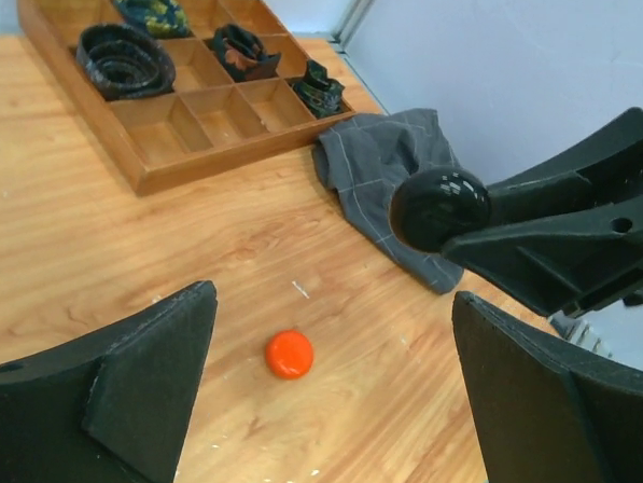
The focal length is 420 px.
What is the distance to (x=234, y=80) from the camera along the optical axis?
55.0 cm

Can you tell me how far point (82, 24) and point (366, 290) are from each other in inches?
18.71

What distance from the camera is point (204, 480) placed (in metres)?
0.341

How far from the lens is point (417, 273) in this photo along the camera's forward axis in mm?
575

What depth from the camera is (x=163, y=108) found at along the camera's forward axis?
0.488 meters

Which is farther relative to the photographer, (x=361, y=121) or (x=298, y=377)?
(x=361, y=121)

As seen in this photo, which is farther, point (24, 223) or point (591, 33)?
point (591, 33)

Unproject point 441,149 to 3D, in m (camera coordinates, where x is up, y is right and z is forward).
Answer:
(0.152, 0.198, 0.690)

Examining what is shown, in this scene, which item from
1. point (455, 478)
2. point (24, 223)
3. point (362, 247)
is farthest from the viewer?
point (362, 247)

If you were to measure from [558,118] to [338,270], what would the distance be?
1.473ft

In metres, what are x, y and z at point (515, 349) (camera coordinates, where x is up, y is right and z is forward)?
(-0.025, 0.044, 0.094)

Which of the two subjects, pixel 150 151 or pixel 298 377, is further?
pixel 150 151

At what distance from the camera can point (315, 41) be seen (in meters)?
0.793

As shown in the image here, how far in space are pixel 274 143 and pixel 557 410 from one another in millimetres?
503

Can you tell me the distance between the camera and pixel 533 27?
25.38 inches

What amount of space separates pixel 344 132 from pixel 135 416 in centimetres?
52.8

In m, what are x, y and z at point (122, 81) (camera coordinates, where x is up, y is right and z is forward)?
(0.176, -0.219, 0.465)

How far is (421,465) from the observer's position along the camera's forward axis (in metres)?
0.439

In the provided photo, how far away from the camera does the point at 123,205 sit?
43.4 centimetres

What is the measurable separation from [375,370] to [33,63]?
1.684 ft

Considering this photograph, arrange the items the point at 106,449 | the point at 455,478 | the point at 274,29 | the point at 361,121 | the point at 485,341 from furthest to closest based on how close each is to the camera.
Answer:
the point at 274,29
the point at 361,121
the point at 455,478
the point at 485,341
the point at 106,449

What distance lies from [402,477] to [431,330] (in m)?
0.187

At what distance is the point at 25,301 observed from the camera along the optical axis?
0.348 metres
